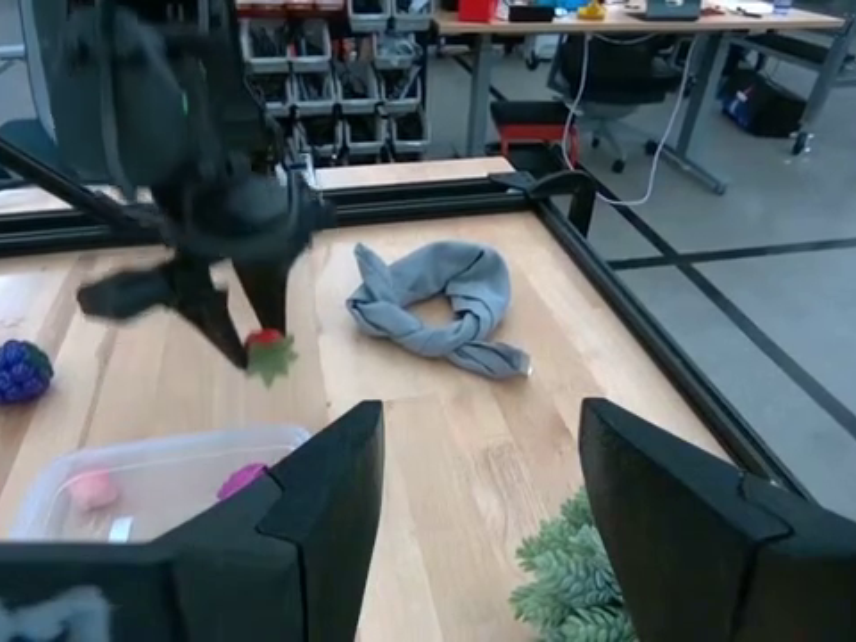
1. If the camera were centred on the small strawberry near (270, 346) and should pan to centre the green plant, which pan direction would be an error, right or left?
left
2. If the green plant is struck on the side facing away from the small strawberry near (270, 346), which way does it get knocked from the camera's view, right or left?
left
3. Suppose a depth sensor's output is colored so far things are bright and near things are dark. Which of the green plant or the small strawberry near (270, 346) shows up darker?
the green plant
4. If this image were a map with north pointing down, which of the small strawberry near (270, 346) or the green plant would lie further north?
the green plant
5. Which of the small strawberry near (270, 346) or the green plant leaves more empty space between itself and the top of the image?
the green plant
